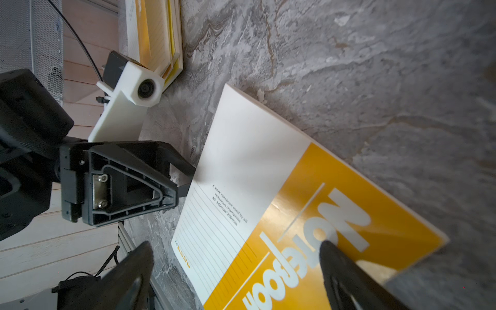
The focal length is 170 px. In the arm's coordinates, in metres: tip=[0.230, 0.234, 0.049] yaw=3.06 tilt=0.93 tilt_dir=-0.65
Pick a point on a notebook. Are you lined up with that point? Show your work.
Notebook: at (276, 196)
Where the gripper would land if it went straight down: (277, 232)
Error right in the picture ≈ -0.001 m
Error up in the picture ≈ 0.023 m
Picture right, in the arm's axes = (cos(yaw), sin(yaw)) = (cos(3.06), sin(3.06)) = (-0.997, 0.082)
Picture up, in the arm's axes = (-sin(yaw), cos(yaw)) = (-0.082, -0.997)
Move = error right × picture right + error up × picture up = -0.001 × (-0.997, 0.082) + 0.023 × (-0.082, -0.997) = (-0.001, -0.023) m
Goal = tip + move = (0.230, 0.234) + (-0.001, -0.023) = (0.229, 0.211) m
Distance to move = √((-0.001)² + (-0.023)²) = 0.023 m
Lined up (within 0.02 m)? 0.023 ≥ 0.02, so no
